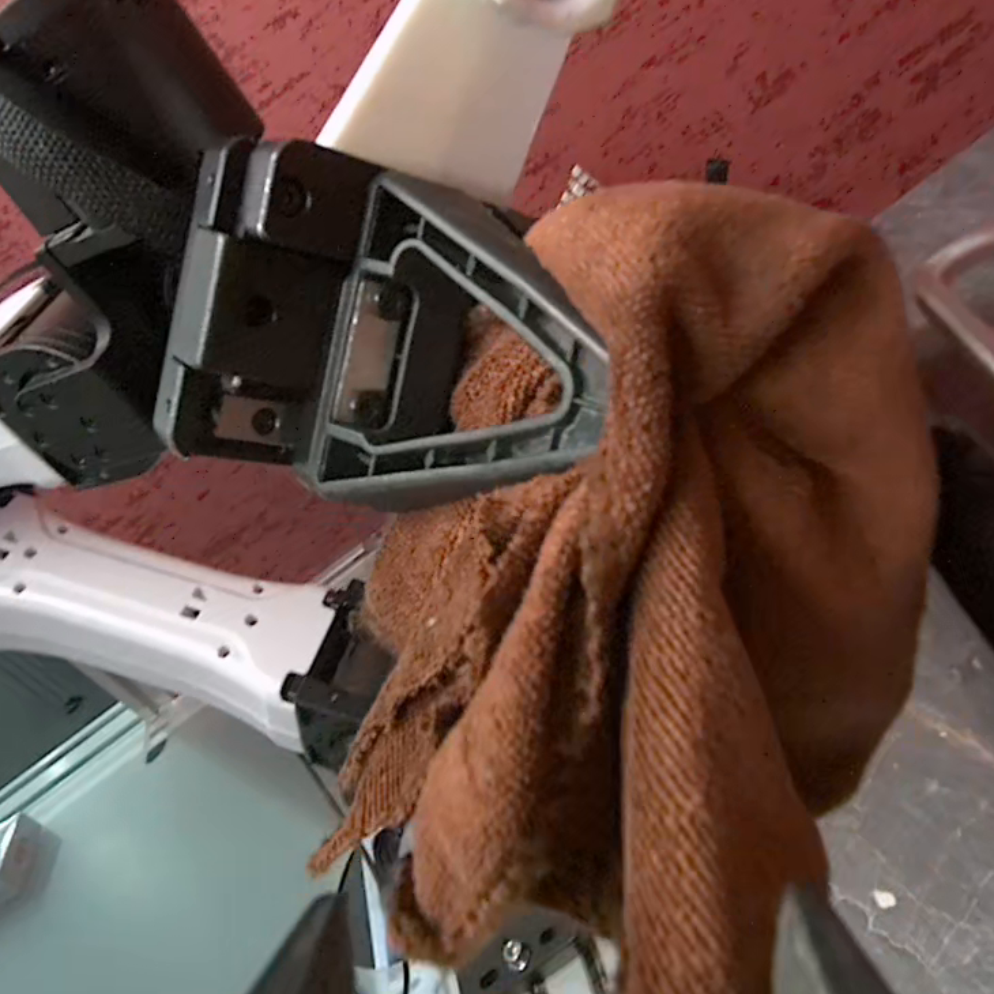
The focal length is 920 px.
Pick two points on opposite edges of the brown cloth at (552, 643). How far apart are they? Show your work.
Physical span ≈ 10.3 cm
Edges: (373, 578), (866, 758)
Apparent span = √((866 − 373)² + (758 − 578)²) = 525 px
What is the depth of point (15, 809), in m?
0.788
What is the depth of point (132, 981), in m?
0.576
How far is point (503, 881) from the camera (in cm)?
12.6
